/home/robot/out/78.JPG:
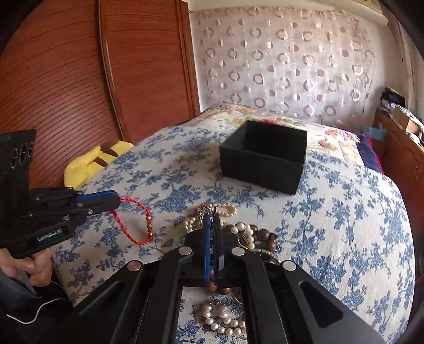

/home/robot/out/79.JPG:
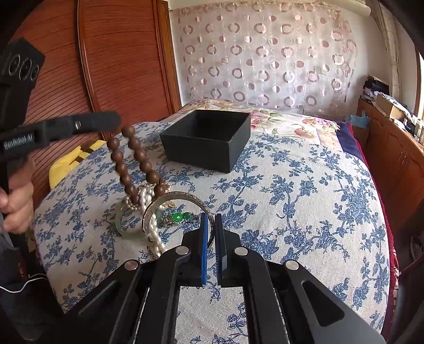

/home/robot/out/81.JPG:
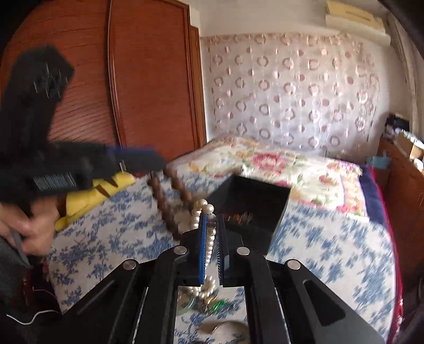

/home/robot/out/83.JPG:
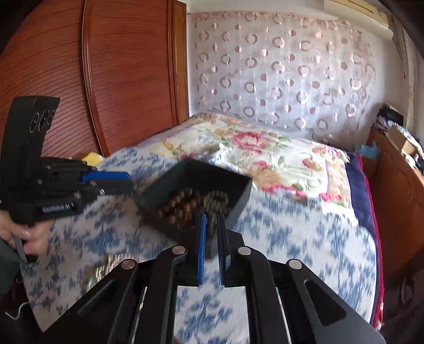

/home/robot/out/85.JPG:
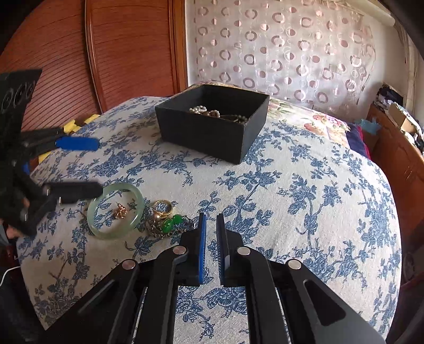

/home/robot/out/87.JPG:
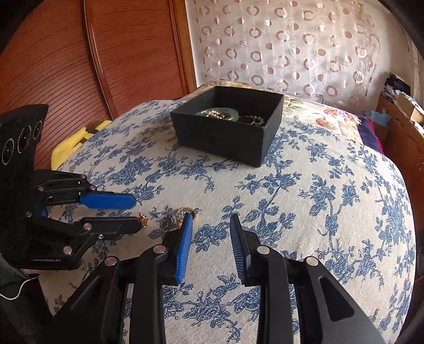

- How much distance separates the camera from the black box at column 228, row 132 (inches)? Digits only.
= 6.9
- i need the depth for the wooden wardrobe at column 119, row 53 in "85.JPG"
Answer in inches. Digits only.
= 25.1
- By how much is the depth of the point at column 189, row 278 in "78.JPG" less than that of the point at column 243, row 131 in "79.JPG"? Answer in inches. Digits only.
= 8.3
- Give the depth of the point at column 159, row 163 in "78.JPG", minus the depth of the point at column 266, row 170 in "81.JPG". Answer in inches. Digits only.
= -27.9
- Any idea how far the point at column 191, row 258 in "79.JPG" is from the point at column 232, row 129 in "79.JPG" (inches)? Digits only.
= 11.7
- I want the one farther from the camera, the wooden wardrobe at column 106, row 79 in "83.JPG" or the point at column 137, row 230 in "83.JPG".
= wooden wardrobe at column 106, row 79 in "83.JPG"
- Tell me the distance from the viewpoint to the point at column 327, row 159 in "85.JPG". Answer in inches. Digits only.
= 8.0
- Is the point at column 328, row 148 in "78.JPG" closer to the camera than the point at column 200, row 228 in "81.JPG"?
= no
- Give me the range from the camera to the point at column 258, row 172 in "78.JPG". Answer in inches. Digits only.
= 9.1
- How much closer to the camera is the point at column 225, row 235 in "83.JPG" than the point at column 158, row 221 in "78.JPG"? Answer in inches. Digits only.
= 4.8
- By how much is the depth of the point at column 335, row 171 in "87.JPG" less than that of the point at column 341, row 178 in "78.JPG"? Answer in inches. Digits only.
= 2.5
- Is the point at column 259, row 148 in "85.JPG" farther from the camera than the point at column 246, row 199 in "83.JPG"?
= no
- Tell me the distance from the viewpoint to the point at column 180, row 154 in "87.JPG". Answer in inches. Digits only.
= 8.9
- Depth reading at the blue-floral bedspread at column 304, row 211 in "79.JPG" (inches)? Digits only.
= 7.3
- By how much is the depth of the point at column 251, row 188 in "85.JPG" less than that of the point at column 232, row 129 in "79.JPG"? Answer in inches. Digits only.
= 6.2
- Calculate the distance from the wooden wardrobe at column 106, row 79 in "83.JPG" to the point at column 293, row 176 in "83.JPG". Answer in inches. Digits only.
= 46.2
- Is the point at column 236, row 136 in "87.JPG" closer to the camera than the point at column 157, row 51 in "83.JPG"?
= yes
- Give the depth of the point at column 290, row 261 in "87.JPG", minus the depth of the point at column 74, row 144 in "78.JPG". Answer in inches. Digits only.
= -20.8
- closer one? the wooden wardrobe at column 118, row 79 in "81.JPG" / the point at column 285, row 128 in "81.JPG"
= wooden wardrobe at column 118, row 79 in "81.JPG"
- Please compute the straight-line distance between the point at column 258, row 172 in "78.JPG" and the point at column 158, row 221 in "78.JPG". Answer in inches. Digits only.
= 6.3
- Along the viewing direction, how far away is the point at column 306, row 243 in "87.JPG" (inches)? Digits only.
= 4.8
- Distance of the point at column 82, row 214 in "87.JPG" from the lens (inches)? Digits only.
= 6.7
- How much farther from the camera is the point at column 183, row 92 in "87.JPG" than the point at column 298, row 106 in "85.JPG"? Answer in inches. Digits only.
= 7.7
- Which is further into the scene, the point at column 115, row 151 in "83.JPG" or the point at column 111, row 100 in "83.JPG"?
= point at column 115, row 151 in "83.JPG"
